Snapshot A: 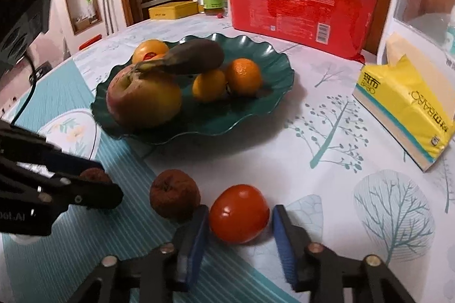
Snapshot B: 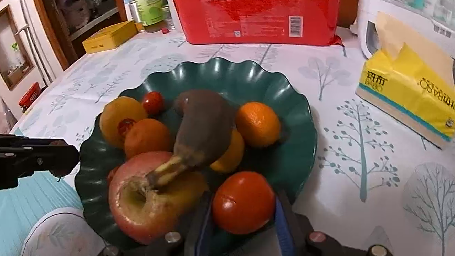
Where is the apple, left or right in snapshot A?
left
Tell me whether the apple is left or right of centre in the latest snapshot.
left
